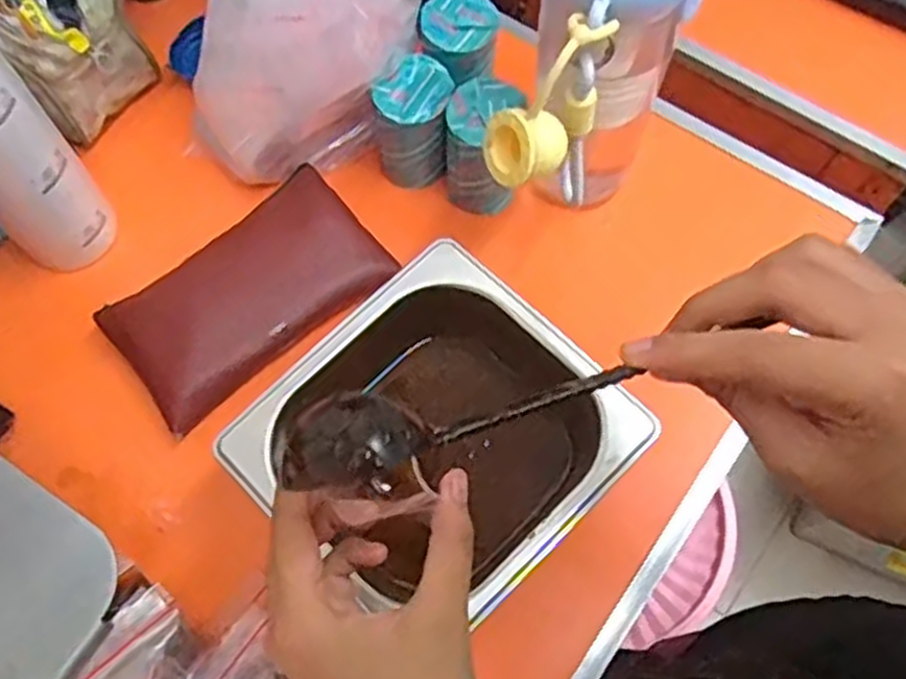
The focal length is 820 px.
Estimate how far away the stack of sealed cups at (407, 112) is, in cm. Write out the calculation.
Edges: (417, 53), (400, 187)
Real size ≈ 8.9 cm
Size in the image = √((417 - 400)² + (187 - 53)²) = 135 px
Distance from the camera = focal length · real size / size in the image = 820 · 8.9 / 135 = 54.1 cm
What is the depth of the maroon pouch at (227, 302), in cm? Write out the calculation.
Edges: (136, 376), (357, 219)
Real size ≈ 18.1 cm
Size in the image = √((357 - 136)² + (376 - 219)²) = 271 px
Distance from the camera = focal length · real size / size in the image = 820 · 18.1 / 271 = 54.8 cm
